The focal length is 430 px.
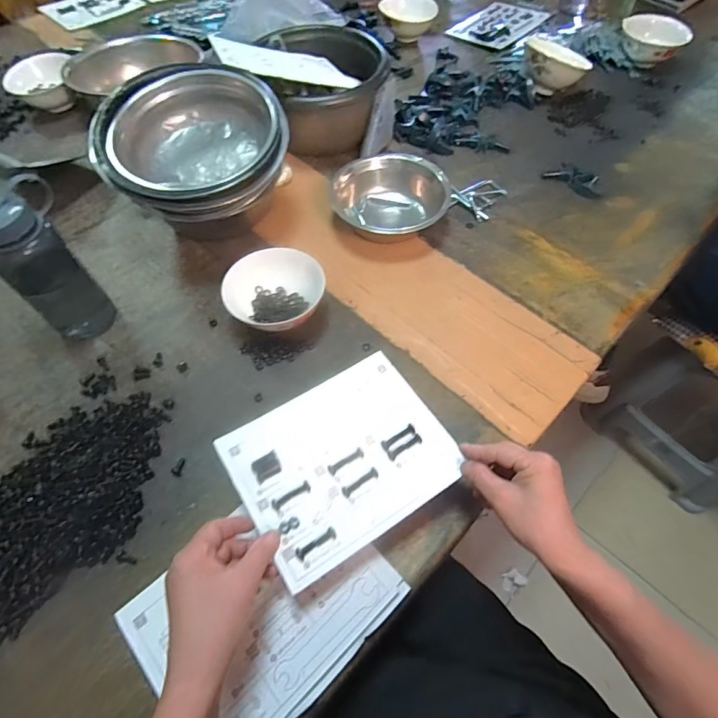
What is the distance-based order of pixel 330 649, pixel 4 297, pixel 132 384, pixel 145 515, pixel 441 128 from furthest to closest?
1. pixel 441 128
2. pixel 4 297
3. pixel 132 384
4. pixel 145 515
5. pixel 330 649

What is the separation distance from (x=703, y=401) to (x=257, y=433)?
1.151 metres

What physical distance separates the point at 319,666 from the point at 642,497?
1.142 m

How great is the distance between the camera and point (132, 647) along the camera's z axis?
392 mm

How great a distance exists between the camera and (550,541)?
0.360 metres

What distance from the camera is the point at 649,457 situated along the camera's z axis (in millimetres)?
1153

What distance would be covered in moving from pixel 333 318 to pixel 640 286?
1.495 ft

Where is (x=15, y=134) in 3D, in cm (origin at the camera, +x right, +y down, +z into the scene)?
(-60.7, -39.5, 78.6)

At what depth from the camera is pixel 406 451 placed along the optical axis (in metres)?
0.447

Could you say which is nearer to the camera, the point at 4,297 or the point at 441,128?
the point at 4,297

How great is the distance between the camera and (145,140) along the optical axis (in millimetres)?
607

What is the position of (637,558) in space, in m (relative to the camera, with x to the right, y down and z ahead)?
(0.742, 0.533, 1.124)

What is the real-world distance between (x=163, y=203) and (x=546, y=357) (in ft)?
1.727

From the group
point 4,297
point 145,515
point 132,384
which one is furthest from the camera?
point 4,297

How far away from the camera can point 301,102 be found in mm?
705

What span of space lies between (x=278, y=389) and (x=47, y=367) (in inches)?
12.07

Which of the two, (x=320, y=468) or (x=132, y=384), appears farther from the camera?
(x=132, y=384)

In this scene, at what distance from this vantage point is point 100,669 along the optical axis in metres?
0.405

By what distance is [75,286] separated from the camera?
54.3cm

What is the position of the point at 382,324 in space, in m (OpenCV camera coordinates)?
(0.034, -0.048, 0.602)

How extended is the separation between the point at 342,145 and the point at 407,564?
680mm

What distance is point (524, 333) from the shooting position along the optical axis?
0.590 meters
